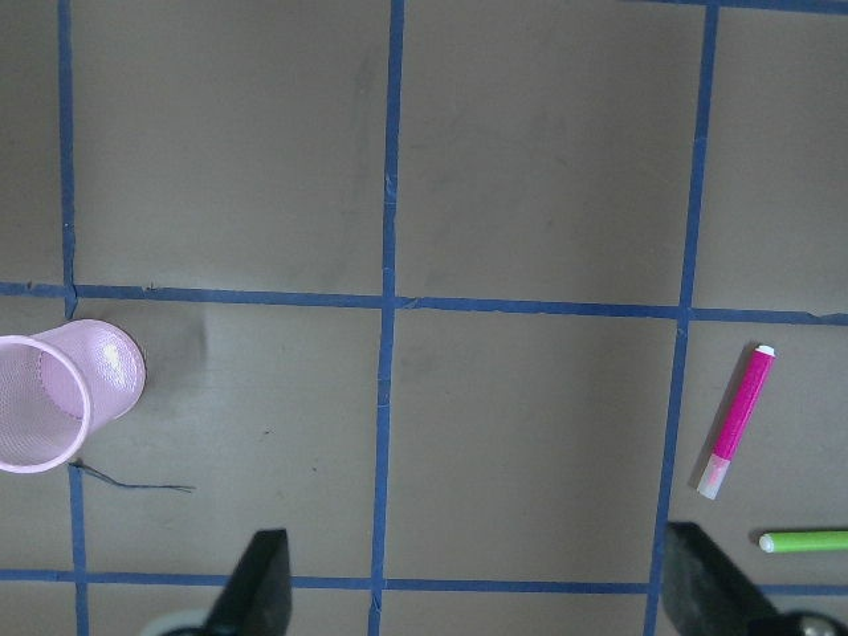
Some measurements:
Tell me if the gripper is on the right or left side of the pink pen near (738, 422) as shown in the photo.

left

So in this shot, is the cup near (61, 399) right or left of the pink pen near (738, 422)?

left

